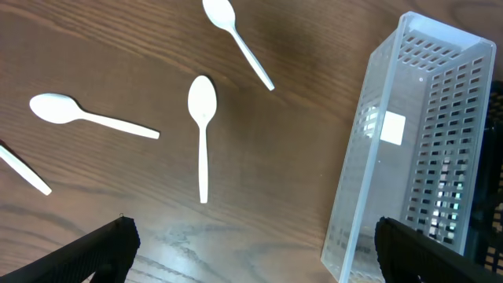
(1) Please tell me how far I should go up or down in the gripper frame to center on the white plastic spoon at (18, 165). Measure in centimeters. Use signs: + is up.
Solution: -9.2
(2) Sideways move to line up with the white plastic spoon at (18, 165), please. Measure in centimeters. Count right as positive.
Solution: -29.1
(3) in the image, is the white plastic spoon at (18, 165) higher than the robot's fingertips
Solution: yes
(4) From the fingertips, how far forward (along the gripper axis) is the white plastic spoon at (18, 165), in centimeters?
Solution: 19.7
